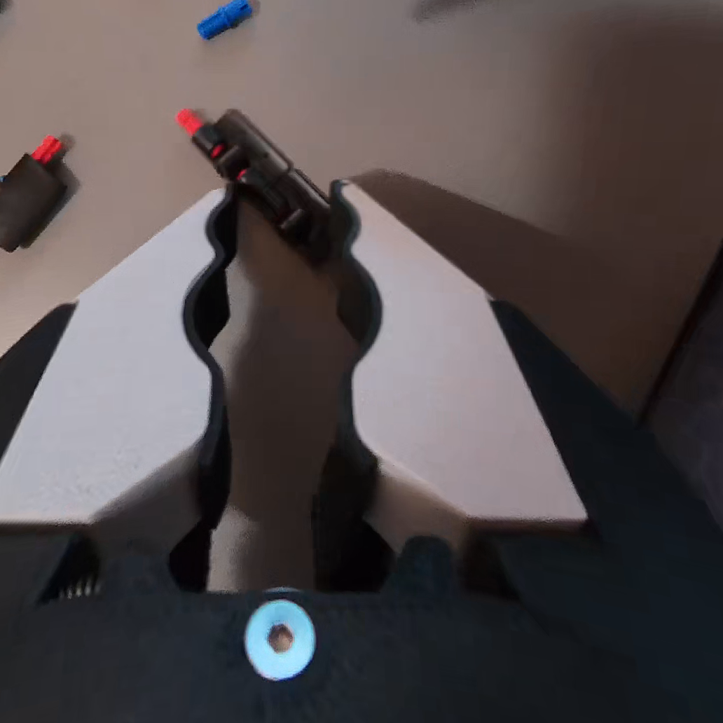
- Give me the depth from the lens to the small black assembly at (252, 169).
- 141 mm
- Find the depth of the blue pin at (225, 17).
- 133 mm
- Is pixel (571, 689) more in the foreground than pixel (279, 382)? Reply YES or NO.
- YES
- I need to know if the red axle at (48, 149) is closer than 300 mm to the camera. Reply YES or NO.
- YES
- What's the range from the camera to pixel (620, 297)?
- 159 mm
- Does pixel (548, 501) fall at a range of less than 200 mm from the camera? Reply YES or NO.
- YES
